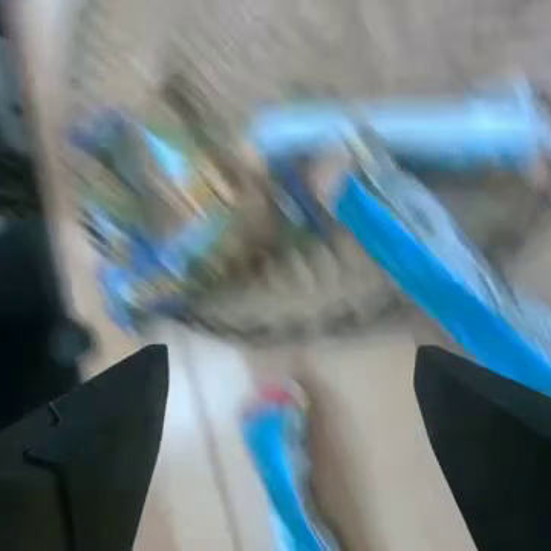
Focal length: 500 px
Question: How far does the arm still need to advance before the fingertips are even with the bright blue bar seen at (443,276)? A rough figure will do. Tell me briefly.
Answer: 8cm forward.

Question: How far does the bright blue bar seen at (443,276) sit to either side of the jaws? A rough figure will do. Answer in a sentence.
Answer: My estimate is 6cm to the right.

